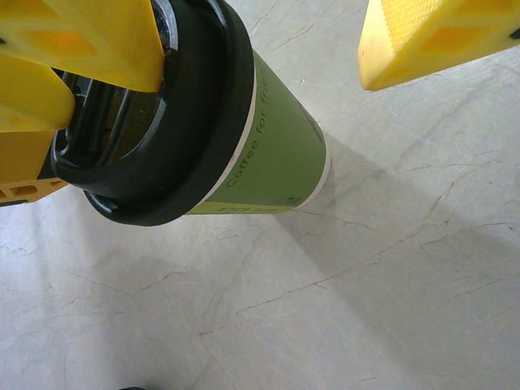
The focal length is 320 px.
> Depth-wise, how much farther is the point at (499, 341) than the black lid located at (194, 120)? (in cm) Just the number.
4.5
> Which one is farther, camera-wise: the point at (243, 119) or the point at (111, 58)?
point at (243, 119)
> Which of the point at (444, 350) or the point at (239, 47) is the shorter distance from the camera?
point at (239, 47)
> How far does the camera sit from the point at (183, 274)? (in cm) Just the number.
24.1
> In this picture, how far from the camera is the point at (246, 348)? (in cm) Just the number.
20.2
